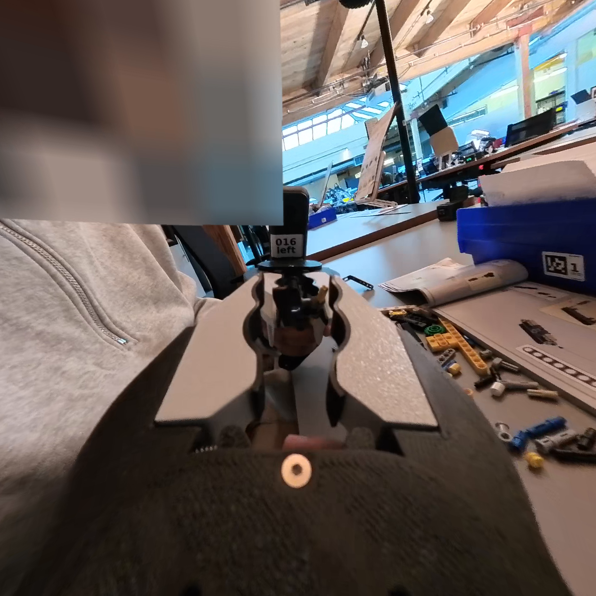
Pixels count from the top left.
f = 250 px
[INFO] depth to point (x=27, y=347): 144 millimeters
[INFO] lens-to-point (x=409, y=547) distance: 41 millimeters
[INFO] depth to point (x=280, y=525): 43 millimeters
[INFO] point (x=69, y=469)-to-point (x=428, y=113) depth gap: 2343 millimeters
